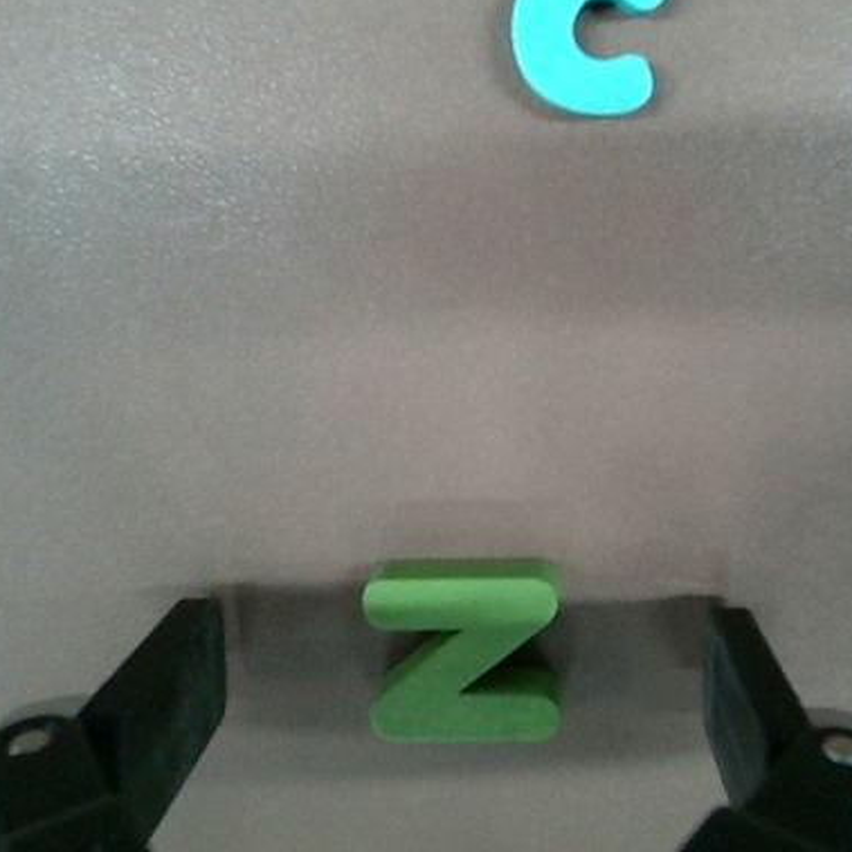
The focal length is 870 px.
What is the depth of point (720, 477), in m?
0.144
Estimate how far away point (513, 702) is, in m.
0.144
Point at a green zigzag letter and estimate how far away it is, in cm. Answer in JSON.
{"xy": [450, 695], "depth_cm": 14.4}
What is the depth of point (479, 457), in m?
0.145
